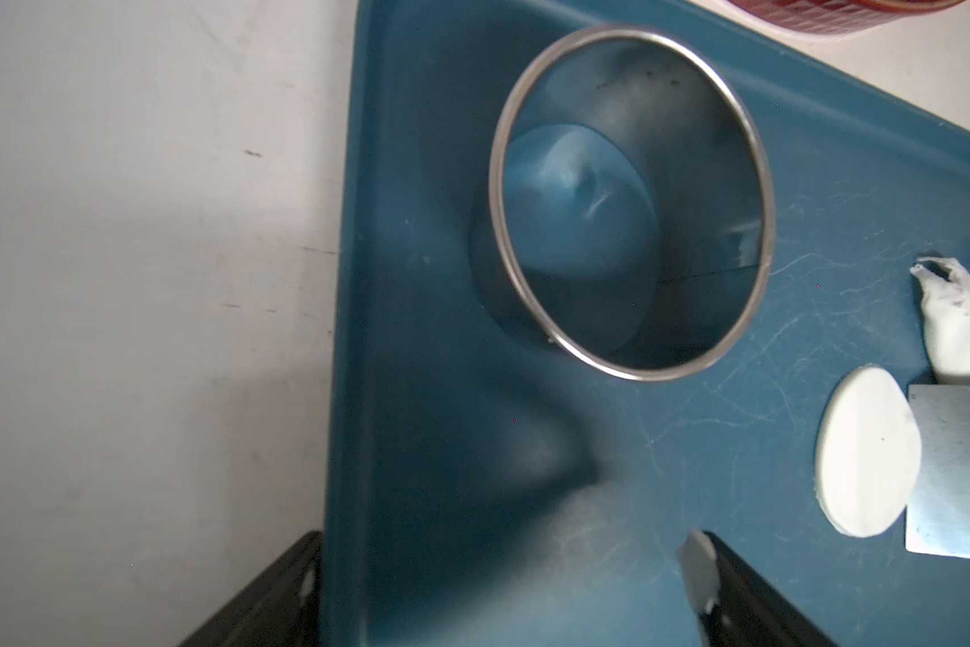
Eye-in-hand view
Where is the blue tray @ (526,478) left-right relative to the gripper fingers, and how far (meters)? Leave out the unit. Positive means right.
+0.004
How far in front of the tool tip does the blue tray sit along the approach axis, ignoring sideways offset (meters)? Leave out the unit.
0.019
